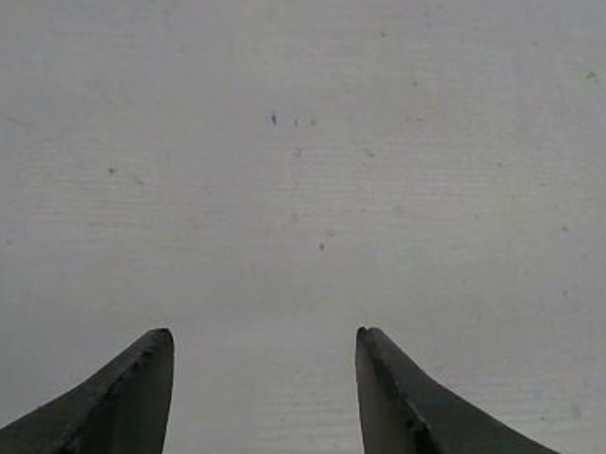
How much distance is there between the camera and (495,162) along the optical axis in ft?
1.003

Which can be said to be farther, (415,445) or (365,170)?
(365,170)

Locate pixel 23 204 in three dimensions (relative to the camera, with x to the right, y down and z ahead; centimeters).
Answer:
(-12.6, -1.0, 28.5)

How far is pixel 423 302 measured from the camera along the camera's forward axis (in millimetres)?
298

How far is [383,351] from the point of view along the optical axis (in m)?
0.124

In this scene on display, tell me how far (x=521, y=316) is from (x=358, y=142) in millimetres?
113

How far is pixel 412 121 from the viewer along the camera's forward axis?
30.3 cm

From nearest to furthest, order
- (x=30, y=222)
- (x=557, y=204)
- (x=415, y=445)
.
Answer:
(x=415, y=445)
(x=30, y=222)
(x=557, y=204)

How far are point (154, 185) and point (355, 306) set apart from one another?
0.108m

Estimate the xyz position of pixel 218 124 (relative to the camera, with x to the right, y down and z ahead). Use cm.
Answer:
(-3.9, -4.7, 29.5)

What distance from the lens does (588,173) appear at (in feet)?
1.016

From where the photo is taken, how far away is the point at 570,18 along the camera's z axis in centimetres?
31.4

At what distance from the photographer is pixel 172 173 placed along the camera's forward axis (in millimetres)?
292

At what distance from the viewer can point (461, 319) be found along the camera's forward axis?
0.299 meters

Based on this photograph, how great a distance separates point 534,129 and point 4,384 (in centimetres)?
27.3

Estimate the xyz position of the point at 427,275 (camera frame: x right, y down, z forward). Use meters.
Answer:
(0.058, 0.023, 0.299)

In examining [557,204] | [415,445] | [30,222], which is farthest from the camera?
[557,204]

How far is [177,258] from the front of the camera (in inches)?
11.39

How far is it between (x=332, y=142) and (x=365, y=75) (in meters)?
0.036

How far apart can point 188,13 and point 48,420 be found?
9.59 inches

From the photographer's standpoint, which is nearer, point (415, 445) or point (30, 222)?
point (415, 445)

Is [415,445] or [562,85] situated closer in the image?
[415,445]

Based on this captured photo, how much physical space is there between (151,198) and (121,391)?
0.197 meters
